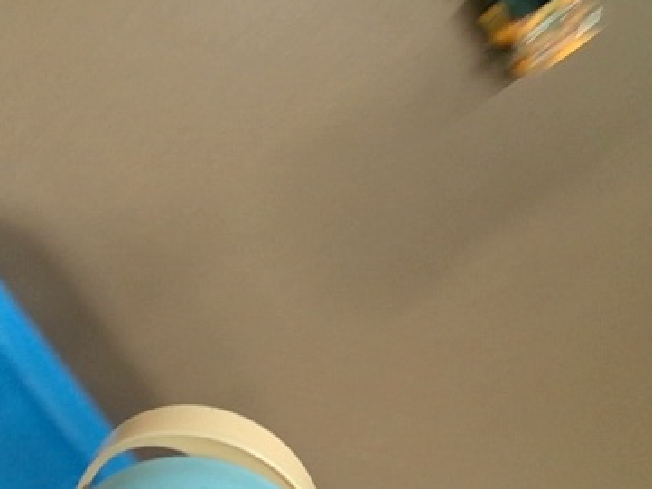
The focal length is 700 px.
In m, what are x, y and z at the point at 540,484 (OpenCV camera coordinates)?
(0.112, 0.126, 0.377)

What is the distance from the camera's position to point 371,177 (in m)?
0.322

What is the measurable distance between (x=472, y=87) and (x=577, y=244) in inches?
3.71

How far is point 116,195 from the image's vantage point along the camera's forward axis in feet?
0.968

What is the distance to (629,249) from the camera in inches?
14.26

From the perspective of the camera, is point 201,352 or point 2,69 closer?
point 2,69

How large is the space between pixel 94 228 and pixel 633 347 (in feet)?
0.898

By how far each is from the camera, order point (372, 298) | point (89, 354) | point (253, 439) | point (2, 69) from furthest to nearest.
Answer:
point (372, 298), point (89, 354), point (2, 69), point (253, 439)

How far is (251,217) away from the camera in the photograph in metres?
0.312

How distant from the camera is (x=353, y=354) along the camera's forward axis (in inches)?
13.25

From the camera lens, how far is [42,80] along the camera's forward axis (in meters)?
0.279

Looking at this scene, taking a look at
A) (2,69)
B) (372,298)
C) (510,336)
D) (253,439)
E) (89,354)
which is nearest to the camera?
(253,439)

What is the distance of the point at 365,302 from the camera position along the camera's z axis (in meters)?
0.333

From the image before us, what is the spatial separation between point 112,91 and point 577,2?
0.194 meters

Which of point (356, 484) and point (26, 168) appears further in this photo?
point (356, 484)

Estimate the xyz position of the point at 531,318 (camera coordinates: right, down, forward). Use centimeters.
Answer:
(10.0, 3.7, 35.6)

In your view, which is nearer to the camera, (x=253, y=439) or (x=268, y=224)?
(x=253, y=439)

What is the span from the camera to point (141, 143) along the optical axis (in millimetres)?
294

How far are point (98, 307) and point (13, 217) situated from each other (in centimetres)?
5.4

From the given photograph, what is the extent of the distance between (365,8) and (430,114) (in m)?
0.055

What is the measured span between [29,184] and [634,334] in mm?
303

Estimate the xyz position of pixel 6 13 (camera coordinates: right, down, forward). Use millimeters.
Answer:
(-129, -94, 271)

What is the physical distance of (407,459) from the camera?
0.355 meters
